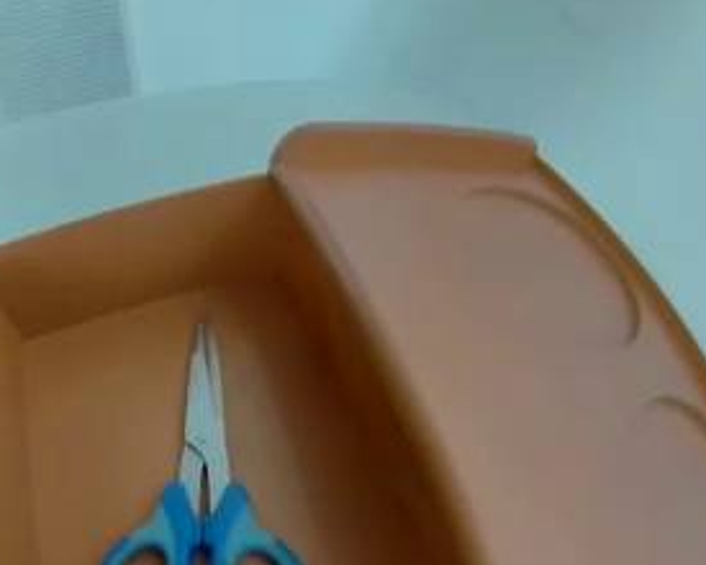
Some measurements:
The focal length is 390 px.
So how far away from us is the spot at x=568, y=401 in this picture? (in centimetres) 12.2cm.
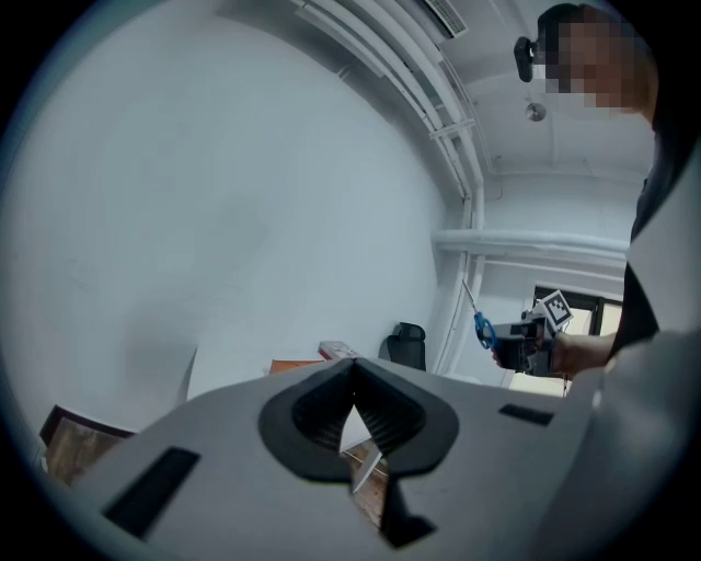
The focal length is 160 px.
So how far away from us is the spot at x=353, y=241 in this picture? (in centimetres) 101.6cm.
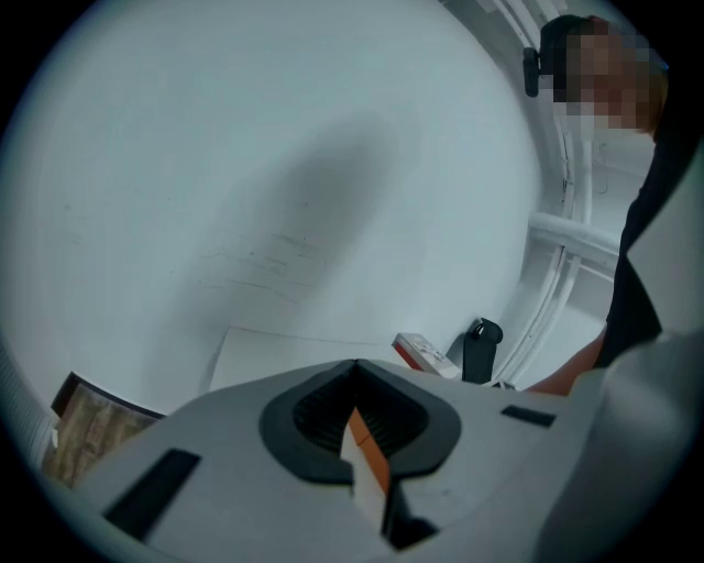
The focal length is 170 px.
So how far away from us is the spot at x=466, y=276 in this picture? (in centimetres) 77.7cm.
